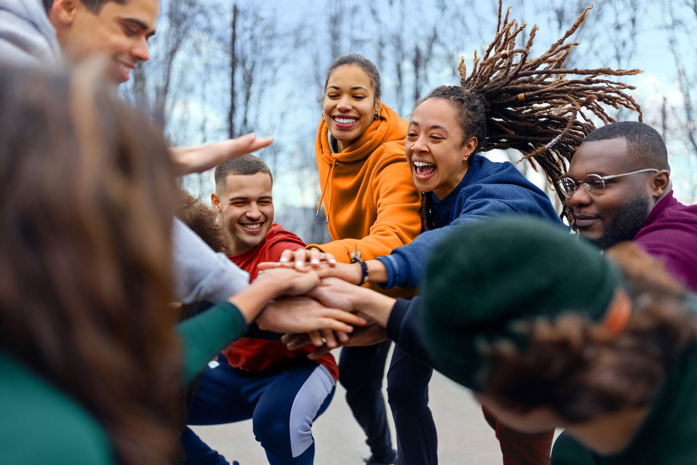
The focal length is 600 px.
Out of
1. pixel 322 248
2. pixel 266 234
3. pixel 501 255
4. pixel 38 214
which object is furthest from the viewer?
pixel 266 234

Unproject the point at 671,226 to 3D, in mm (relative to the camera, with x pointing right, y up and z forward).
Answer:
(1104, 21, 2045)

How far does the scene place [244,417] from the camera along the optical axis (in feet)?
9.63

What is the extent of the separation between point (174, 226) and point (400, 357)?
4.49 ft

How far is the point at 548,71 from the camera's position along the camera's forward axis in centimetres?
274

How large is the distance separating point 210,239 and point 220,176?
1.34 feet

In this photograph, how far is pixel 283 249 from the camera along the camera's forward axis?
2727 mm

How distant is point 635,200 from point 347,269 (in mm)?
1118

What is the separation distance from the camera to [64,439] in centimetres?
79

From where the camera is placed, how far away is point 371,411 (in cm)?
320

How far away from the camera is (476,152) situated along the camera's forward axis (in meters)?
2.74

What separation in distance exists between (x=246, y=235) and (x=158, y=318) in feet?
6.35

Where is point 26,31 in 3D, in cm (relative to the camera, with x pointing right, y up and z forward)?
(-81, 51, 151)

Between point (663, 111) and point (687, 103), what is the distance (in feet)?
1.42

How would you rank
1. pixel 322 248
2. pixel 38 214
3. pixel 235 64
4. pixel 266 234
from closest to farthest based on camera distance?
1. pixel 38 214
2. pixel 322 248
3. pixel 266 234
4. pixel 235 64

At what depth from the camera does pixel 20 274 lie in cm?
83

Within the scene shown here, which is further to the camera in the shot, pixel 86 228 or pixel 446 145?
pixel 446 145

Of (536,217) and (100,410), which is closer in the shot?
(100,410)

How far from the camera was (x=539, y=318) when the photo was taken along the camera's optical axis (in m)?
1.03

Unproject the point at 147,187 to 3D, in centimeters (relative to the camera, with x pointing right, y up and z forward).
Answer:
(-31, 7, 92)

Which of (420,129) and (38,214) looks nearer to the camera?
(38,214)

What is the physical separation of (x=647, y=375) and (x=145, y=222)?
923mm

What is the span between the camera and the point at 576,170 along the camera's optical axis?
2.34 m
